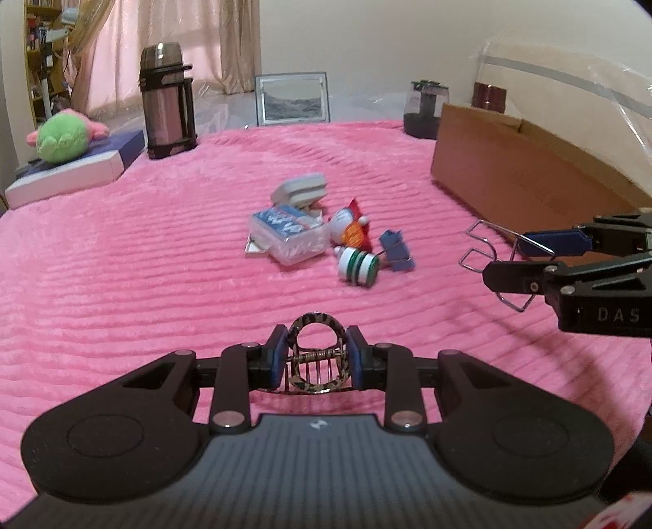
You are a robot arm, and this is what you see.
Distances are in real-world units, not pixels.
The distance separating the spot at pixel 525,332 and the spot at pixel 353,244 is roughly 19 cm.
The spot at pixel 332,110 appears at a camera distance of 101 cm.
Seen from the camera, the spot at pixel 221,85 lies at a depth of 177 cm.
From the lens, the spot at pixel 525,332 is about 22 cm away.
